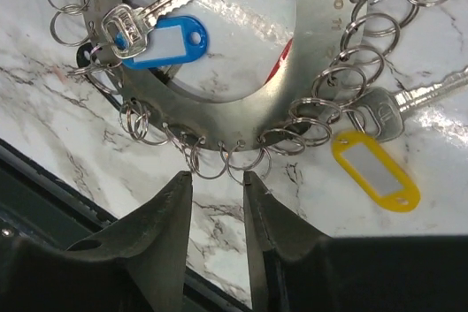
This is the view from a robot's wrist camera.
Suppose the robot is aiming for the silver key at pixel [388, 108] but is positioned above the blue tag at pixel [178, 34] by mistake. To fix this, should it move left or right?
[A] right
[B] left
A
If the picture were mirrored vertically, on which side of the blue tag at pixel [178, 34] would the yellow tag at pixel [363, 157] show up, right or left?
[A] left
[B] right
B
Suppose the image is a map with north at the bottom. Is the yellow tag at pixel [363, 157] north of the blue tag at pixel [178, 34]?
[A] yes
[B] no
A
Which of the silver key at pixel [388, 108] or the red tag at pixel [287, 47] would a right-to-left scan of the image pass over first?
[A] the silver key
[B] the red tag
A
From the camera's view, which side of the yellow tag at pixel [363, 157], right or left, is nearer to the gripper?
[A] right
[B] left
B
